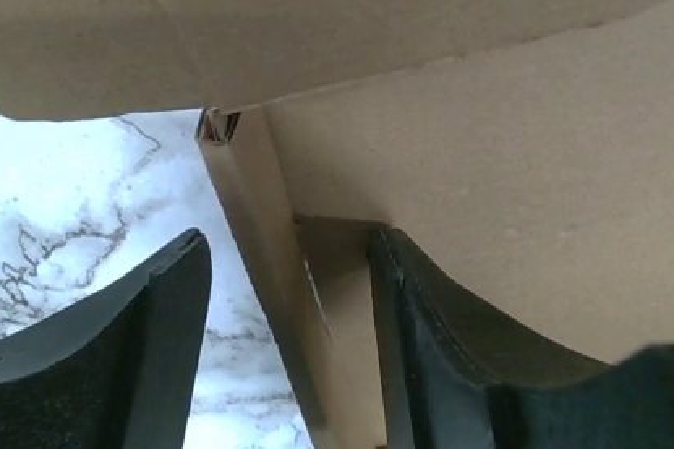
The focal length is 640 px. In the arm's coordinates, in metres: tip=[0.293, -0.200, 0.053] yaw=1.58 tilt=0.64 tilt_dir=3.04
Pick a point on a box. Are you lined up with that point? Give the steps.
Box: pixel (514, 81)
Spot straight below the gripper: (289, 241)
Error right in the image ≈ 0.049 m
Error up in the image ≈ 0.038 m
Image right, in the arm's axes = (cos(yaw), sin(yaw)) = (cos(1.58), sin(1.58)) = (-0.009, 1.000)
Image up, in the arm's axes = (-sin(yaw), cos(yaw)) = (-1.000, -0.009)
Move = error right × image right + error up × image up = 0.049 × (-0.009, 1.000) + 0.038 × (-1.000, -0.009) = (-0.038, 0.049) m
New position = tip + move = (0.293, -0.200) + (-0.038, 0.049) = (0.255, -0.151) m
Distance to move = √((-0.038)² + 0.049²) = 0.062 m
Lined up (within 0.02 m)? 0.062 ≥ 0.02, so no
